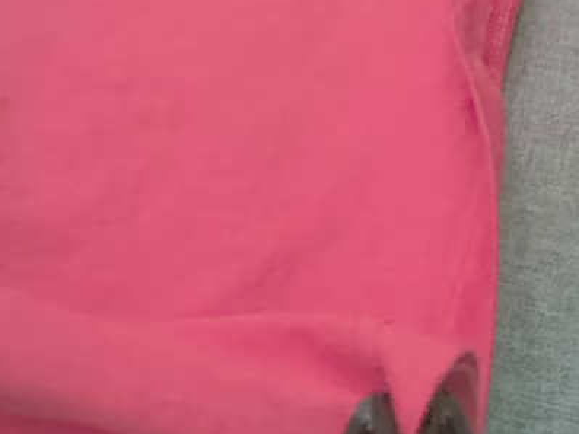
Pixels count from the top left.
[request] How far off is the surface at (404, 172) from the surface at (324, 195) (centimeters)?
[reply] About 1.9 centimeters.
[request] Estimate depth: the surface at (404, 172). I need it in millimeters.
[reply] It's 167 millimeters away.
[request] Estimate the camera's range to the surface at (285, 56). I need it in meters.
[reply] The surface at (285, 56) sits about 0.194 meters away.
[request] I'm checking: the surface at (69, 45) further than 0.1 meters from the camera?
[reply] yes
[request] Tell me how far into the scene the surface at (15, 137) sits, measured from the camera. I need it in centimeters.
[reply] Its depth is about 19.2 centimeters.
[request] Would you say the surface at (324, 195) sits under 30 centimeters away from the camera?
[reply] yes
